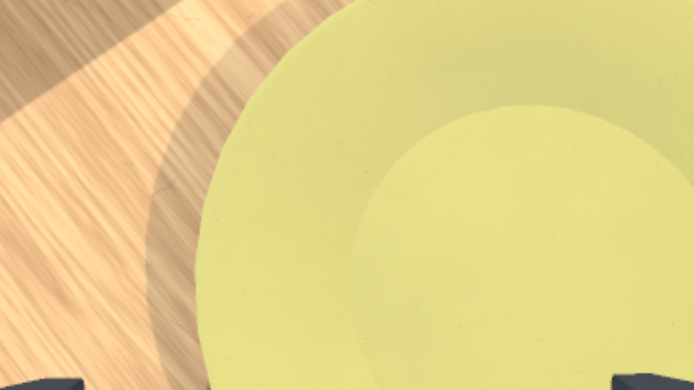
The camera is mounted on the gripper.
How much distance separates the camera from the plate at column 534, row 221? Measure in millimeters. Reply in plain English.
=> Seen from the camera, the plate at column 534, row 221 lies at a depth of 323 mm.
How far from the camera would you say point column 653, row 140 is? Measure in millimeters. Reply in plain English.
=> Point column 653, row 140 is at a depth of 334 mm.
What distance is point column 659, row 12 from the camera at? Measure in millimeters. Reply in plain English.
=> Relative to the camera, point column 659, row 12 sits at a depth of 335 mm.
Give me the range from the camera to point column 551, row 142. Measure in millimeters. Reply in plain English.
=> The image puts point column 551, row 142 at a depth of 332 mm.
